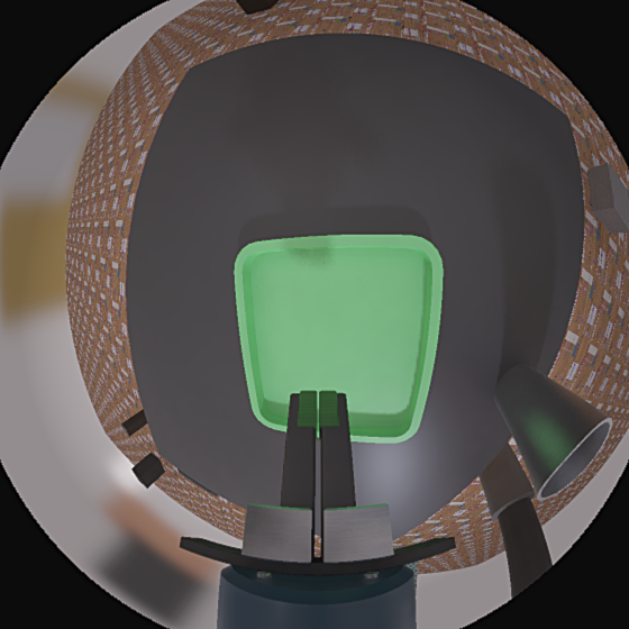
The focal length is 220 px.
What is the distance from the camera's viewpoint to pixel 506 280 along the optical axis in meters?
0.125

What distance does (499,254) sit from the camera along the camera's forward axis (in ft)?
0.402

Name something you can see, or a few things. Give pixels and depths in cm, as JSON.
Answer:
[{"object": "cup", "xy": [521, 415], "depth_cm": 9.4}, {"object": "tray", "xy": [342, 327], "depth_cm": 16.6}]

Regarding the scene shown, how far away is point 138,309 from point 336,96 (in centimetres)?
34.9

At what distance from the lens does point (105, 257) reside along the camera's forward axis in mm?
1243

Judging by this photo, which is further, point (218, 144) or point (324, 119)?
point (218, 144)

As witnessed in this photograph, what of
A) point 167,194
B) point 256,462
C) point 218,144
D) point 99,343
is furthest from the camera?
point 99,343

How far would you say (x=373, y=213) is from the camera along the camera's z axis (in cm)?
14.4

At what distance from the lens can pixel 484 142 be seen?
10.0cm

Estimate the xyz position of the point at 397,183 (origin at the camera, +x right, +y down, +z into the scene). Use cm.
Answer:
(6.2, -9.8, 13.3)

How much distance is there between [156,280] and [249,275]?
5.72 inches

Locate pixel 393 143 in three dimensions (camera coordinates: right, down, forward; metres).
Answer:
(0.063, -0.136, 0.125)

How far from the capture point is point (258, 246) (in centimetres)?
15.4

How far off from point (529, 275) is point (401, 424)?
17.8cm

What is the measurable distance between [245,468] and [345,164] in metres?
0.385

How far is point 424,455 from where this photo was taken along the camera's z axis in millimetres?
176

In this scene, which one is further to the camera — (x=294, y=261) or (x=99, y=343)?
(x=99, y=343)

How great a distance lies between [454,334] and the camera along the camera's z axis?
0.147 metres
